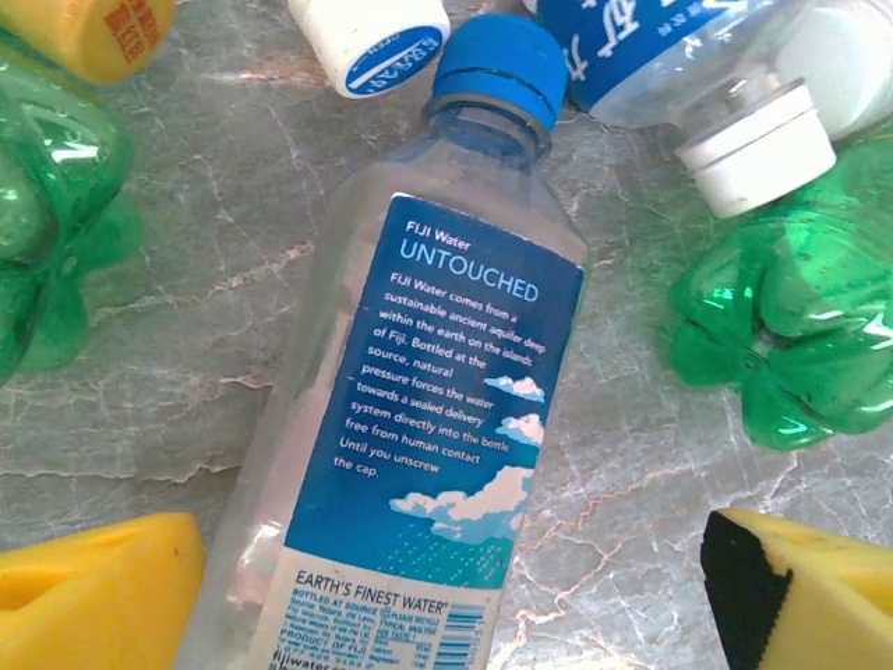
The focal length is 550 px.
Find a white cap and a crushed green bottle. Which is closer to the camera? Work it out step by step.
White cap: pixel (773, 150), depth ≈ 12.8 cm
Crushed green bottle: pixel (70, 226), depth ≈ 9.7 cm
Comparison: 9.7 < 12.8
Closer to the camera: crushed green bottle
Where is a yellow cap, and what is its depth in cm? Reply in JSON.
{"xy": [103, 41], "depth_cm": 10.2}
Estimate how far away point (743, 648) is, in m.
0.082
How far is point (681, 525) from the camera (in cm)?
16.7
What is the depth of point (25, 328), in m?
0.095
